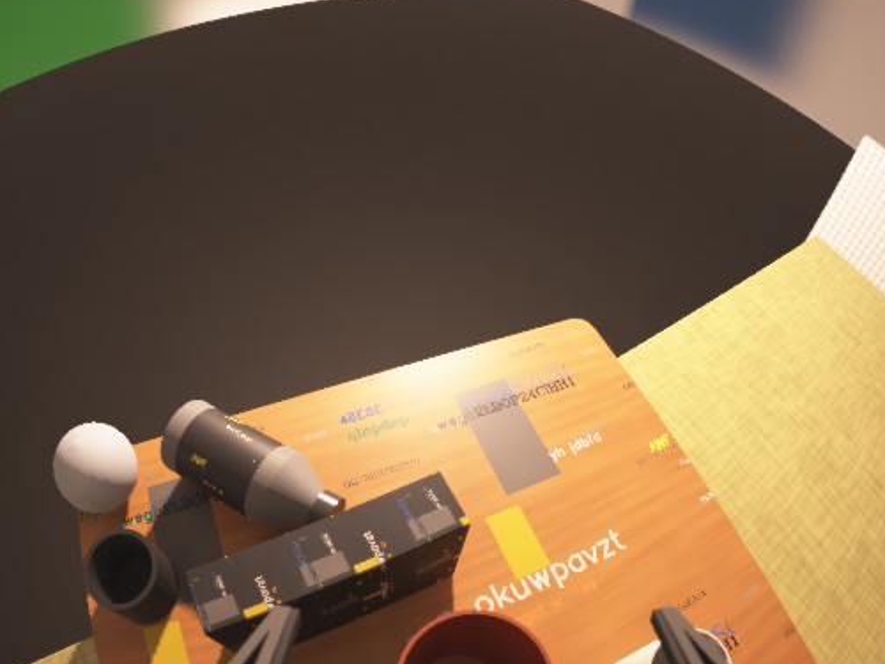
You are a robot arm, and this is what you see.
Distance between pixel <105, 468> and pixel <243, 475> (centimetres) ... 10.3
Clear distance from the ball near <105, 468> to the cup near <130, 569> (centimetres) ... 2.6
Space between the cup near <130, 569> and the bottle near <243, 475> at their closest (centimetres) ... 5.2
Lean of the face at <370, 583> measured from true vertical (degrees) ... 0
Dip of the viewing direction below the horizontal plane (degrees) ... 47
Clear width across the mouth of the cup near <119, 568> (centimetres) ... 4.9
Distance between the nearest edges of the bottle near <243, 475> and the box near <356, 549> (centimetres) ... 1.8
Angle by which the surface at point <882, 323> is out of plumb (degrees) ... 90
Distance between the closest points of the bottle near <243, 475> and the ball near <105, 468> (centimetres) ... 2.3
